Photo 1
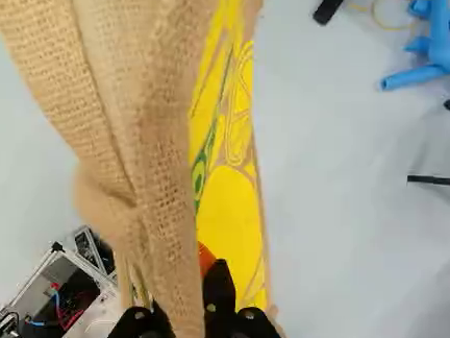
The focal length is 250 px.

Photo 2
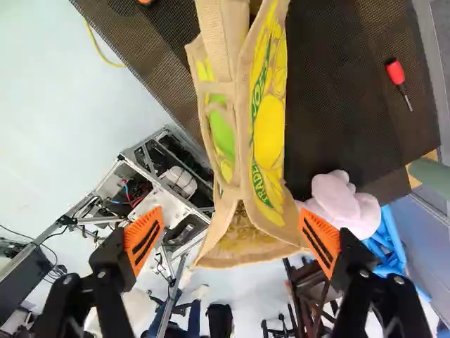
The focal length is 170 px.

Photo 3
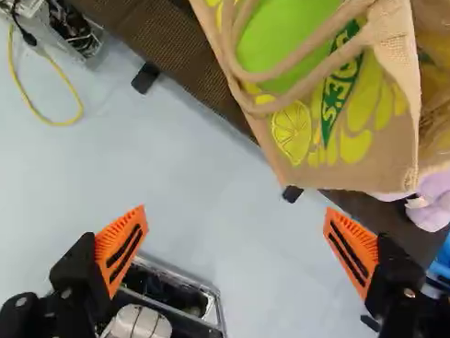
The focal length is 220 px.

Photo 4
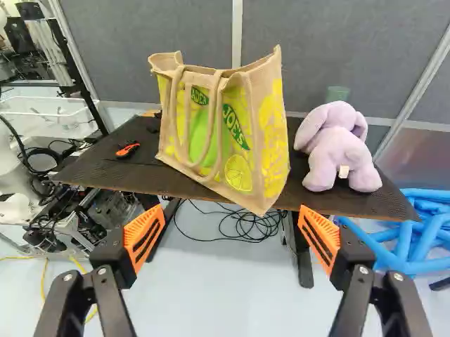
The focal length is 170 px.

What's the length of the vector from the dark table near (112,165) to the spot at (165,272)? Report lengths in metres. approximately 0.66 m
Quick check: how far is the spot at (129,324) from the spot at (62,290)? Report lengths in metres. approximately 0.05 m
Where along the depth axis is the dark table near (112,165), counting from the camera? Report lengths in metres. approximately 0.58 m
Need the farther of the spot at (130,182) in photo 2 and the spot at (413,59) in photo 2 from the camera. the spot at (130,182) in photo 2
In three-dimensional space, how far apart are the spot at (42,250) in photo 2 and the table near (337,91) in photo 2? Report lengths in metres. approximately 2.82 m
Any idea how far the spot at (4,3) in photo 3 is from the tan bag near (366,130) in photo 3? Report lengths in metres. approximately 0.93 m
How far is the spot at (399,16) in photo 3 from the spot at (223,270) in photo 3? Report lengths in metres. approximately 1.12 m
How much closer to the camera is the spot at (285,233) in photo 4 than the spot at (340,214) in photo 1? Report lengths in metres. 0.16 m
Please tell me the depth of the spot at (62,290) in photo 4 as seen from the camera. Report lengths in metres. approximately 0.09 m
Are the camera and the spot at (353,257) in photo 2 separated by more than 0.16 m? no
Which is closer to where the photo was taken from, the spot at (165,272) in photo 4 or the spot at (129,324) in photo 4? the spot at (129,324) in photo 4
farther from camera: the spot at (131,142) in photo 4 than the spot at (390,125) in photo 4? no
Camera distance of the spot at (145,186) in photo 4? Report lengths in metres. approximately 0.50 m
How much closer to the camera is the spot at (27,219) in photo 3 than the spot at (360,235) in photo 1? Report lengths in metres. 0.29 m
